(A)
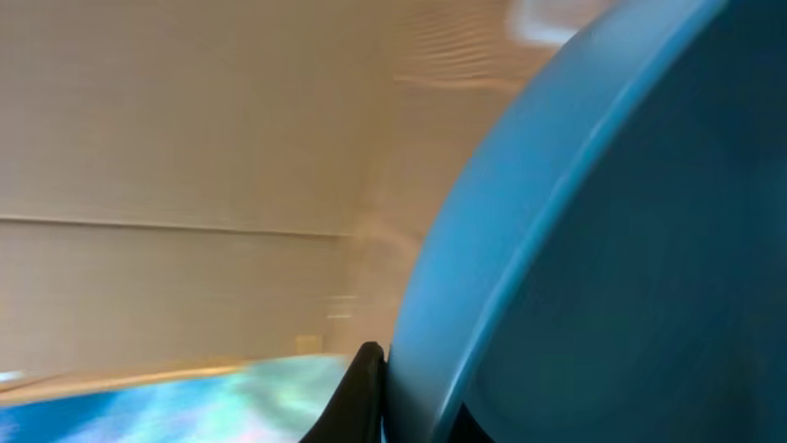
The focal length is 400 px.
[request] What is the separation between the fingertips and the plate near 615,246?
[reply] 3.1in.
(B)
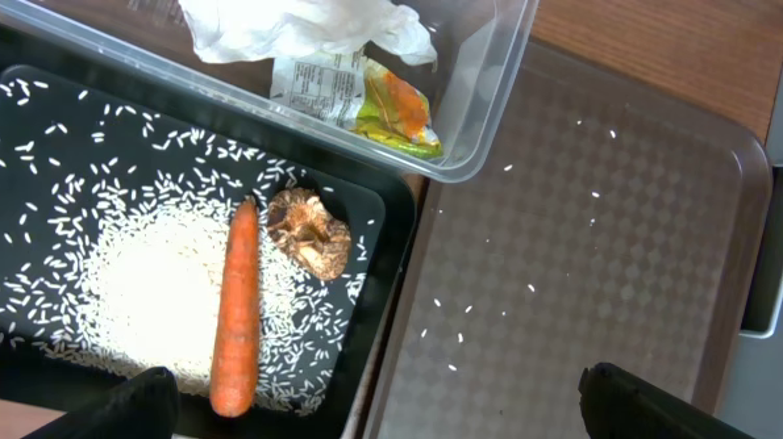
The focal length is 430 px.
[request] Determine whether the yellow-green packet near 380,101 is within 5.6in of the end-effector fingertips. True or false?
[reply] False.
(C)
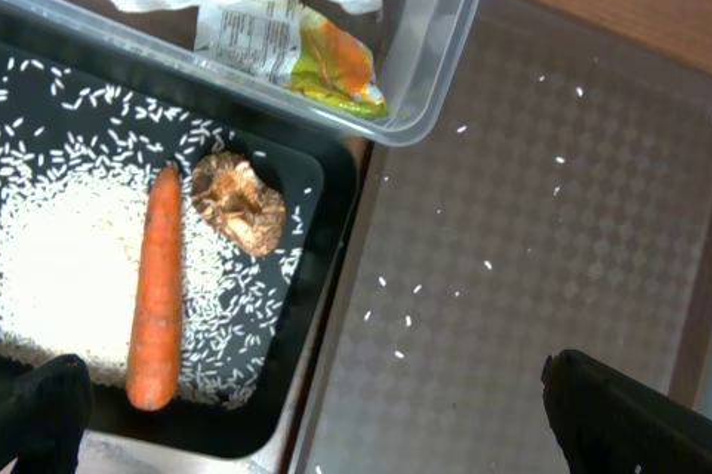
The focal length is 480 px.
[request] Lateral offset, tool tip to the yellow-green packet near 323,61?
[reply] Right by 0.1in.
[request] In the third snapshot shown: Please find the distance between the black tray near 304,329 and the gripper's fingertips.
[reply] 8.0in.
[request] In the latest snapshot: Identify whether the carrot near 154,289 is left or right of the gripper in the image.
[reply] Left.
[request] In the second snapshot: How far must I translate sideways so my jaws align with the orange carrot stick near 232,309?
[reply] Left by 3.6in.
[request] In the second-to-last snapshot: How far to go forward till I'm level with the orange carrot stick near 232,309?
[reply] 5.7in.
